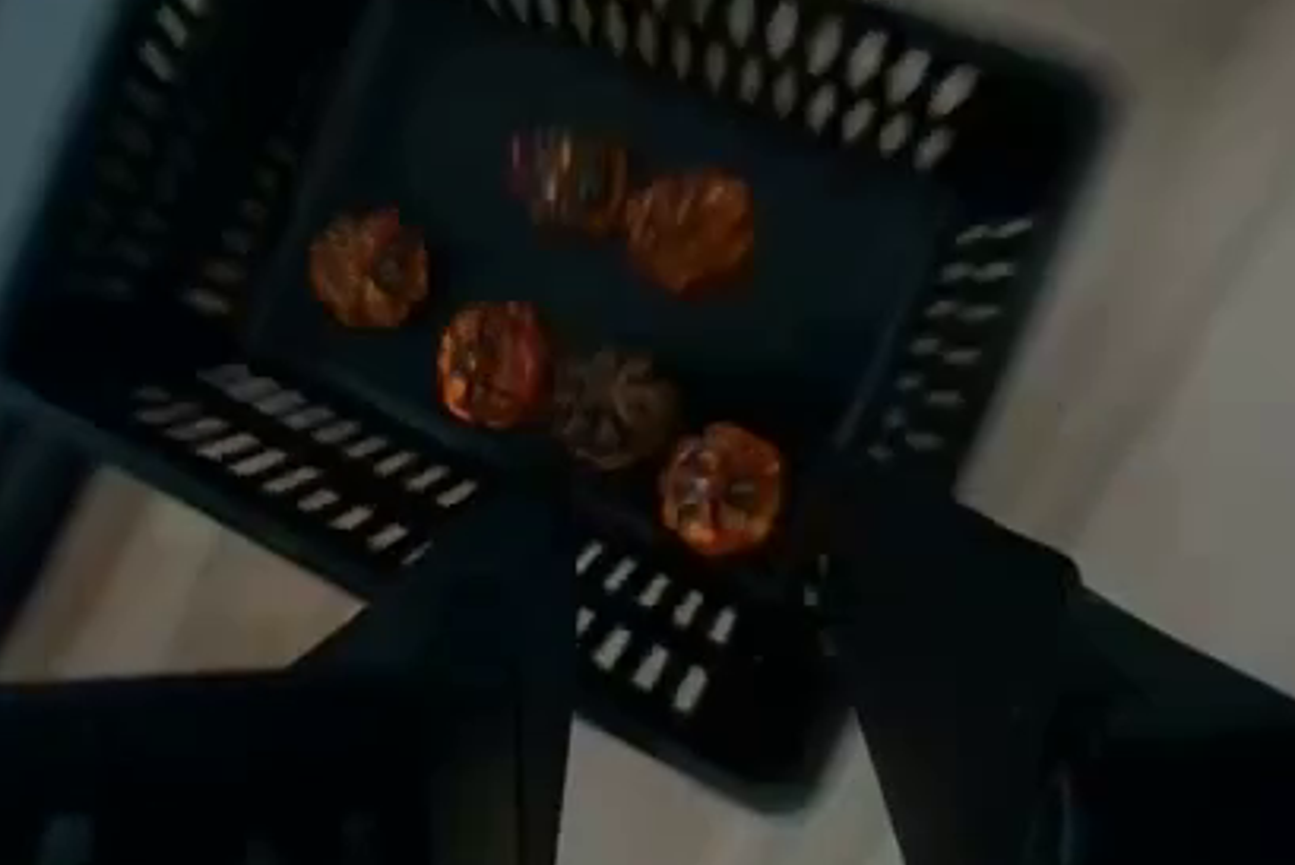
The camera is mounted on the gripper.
What's the range from the camera to the tiny orange pumpkin trinket near (x=495, y=340)? Roughly is fine. Answer: approximately 192 millimeters
How broad is the tiny orange pumpkin trinket near (x=495, y=340)? Roughly is fine. Answer: approximately 21 millimeters
How far does the camera sit from the black slotted bin? Roughly is fine. Answer: approximately 209 millimeters
Judging from the image, how far is the tiny orange pumpkin trinket near (x=495, y=340) from the black slotted bin near (x=387, y=7)? Roughly is fine. Answer: approximately 74 millimeters
